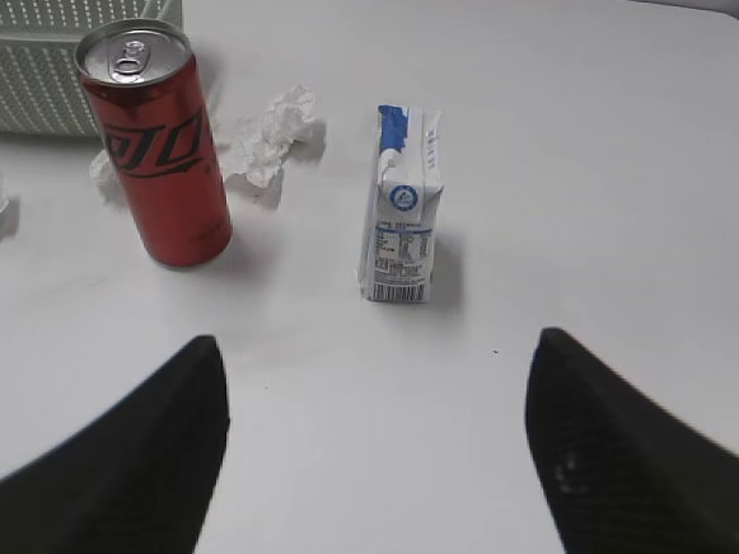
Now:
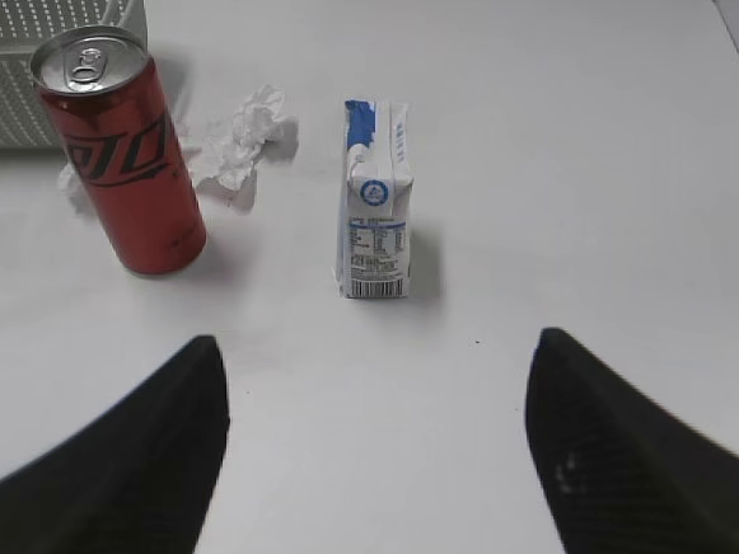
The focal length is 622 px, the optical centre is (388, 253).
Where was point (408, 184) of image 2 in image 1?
[438, 191]
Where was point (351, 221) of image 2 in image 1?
[379, 225]
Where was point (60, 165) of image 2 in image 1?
[92, 154]
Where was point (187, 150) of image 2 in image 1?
[217, 146]
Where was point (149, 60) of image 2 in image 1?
[191, 56]
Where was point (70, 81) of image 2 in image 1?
[113, 72]
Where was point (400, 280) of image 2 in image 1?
[422, 285]
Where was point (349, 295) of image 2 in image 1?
[370, 297]
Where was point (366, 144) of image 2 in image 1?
[398, 149]
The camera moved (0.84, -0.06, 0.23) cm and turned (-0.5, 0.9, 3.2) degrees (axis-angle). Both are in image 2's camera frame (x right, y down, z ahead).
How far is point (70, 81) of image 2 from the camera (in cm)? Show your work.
Same point in image 1: (113, 72)
Lens distortion: small
With the camera's turn undone = (113, 72) rotated by (0.5, -0.9, -3.2) degrees = (91, 81)
Parallax in x = 91 − 70 = 21 px
Pixels from centre = 91 − 388 = -297 px
Depth = (focal length × move right − pixels from centre × move ahead) / parallax = (622 × 0.84 − (-297) × 0.23) / 21 = (522.48 − (-68.31)) / 21 = 590.79 / 21 = 28.1 cm
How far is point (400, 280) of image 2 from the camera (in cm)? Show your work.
Same point in image 1: (422, 285)
Lens distortion: small
With the camera's turn undone = (422, 285) rotated by (0.5, -0.9, -3.2) degrees = (414, 278)
Parallax in x = 414 − 400 = 14 px
Pixels from centre = 414 − 388 = 26 px
Depth = (focal length × move right − pixels from centre × move ahead) / parallax = (622 × 0.84 − 26 × 0.23) / 14 = (522.48 − 5.98) / 14 = 516.5 / 14 = 36.9 cm
